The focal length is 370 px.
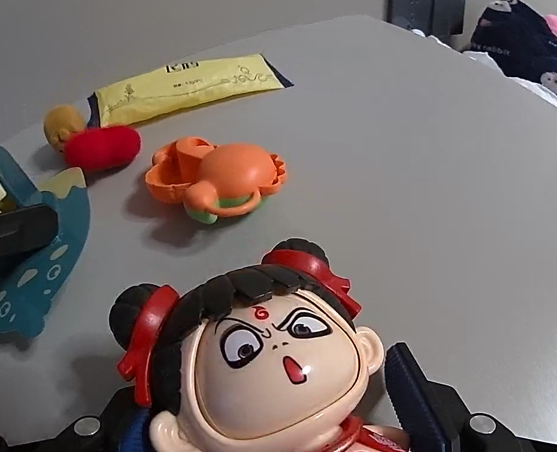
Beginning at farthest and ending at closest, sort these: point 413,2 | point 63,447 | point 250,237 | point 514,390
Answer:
point 413,2 → point 250,237 → point 514,390 → point 63,447

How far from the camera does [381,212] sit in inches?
6.93

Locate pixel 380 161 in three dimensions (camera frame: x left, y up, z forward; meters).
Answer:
(-0.057, 0.037, 0.202)

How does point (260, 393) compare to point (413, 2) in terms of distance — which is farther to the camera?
point (413, 2)

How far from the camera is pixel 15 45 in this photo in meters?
0.233

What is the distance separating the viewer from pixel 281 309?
8.4cm

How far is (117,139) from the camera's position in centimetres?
19.9

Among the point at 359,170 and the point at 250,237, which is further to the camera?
the point at 359,170

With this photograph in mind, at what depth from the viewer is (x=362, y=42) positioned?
33.4 centimetres

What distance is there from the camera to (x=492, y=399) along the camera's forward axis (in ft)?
0.360

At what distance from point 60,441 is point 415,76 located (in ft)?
1.057

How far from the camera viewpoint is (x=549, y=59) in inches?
14.56

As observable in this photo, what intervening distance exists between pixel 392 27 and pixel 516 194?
28.5 cm

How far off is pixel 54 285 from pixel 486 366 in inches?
6.96

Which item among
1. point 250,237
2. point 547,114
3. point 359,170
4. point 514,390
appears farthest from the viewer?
point 547,114

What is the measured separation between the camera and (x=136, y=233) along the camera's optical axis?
17.9 cm

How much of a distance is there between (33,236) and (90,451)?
0.336ft

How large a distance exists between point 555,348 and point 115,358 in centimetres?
18.6

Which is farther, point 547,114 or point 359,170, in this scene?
point 547,114

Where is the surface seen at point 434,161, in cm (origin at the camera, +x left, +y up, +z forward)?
(-9.0, 3.9, 20.0)

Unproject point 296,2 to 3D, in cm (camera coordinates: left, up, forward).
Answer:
(-1.9, 25.3, 36.1)

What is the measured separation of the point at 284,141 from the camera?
219mm

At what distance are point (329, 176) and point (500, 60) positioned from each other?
0.425 meters
